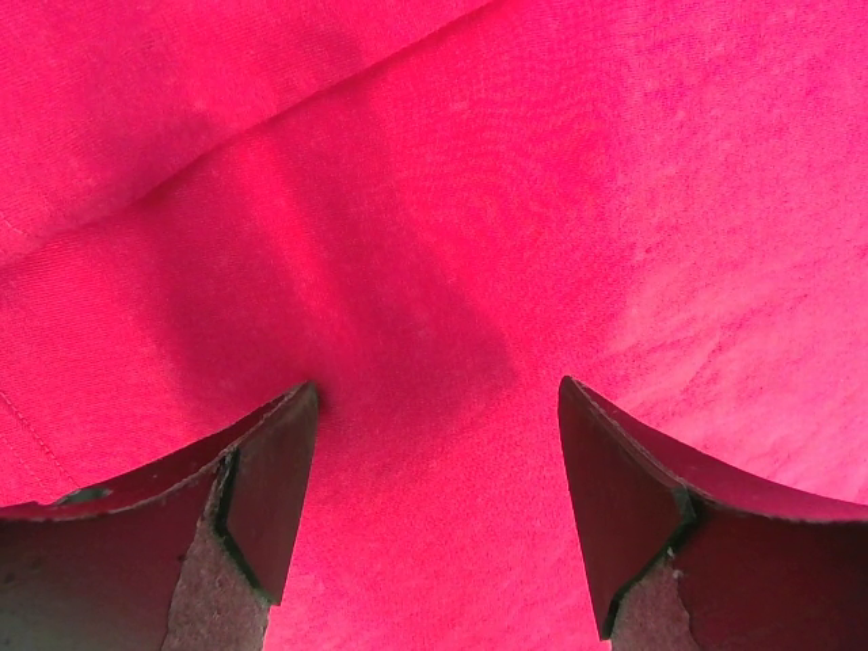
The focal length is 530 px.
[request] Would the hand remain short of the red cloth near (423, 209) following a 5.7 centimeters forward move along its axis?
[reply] No
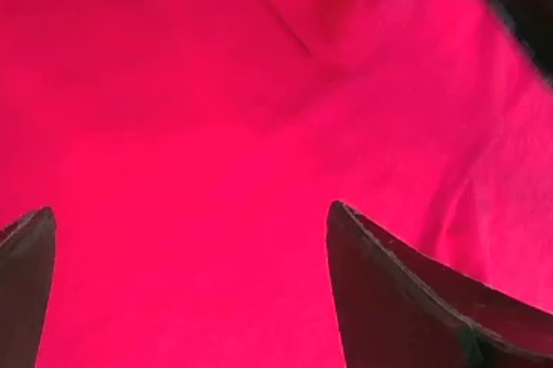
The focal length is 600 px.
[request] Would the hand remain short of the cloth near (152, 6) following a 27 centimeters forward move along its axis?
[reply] No
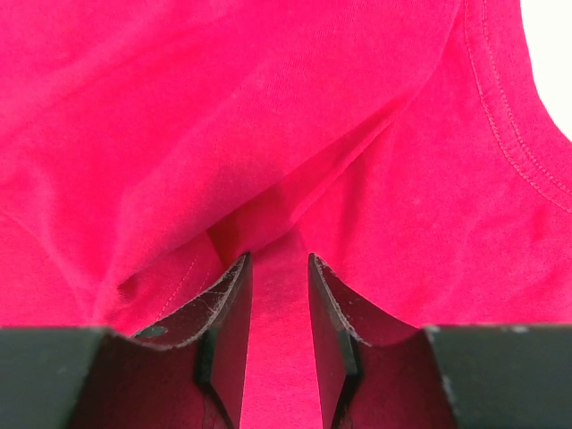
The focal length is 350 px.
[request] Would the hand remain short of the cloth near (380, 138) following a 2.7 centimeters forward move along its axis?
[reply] Yes
